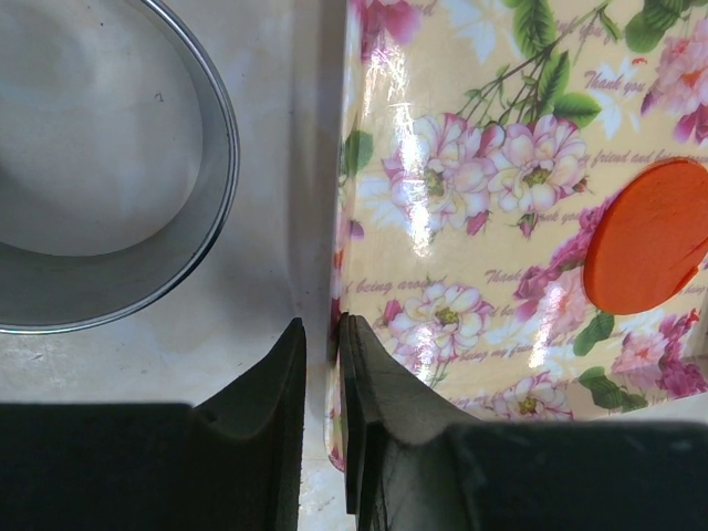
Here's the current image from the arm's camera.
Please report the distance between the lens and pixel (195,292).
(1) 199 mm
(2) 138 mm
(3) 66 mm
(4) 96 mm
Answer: (2)
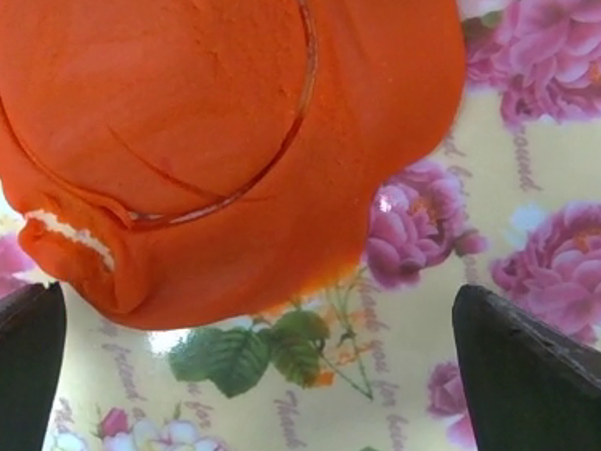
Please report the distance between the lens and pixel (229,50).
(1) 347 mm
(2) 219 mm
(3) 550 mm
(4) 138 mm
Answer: (4)
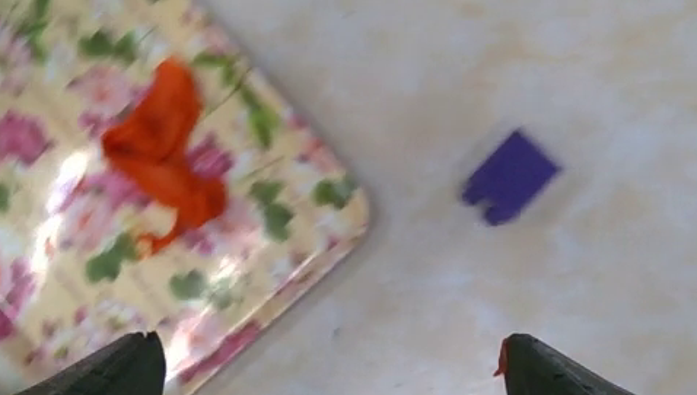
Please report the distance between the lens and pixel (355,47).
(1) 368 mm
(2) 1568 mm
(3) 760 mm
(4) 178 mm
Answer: (1)
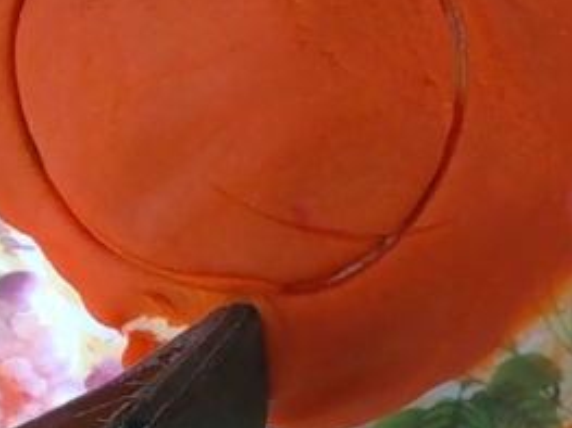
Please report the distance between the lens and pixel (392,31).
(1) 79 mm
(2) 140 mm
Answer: (2)
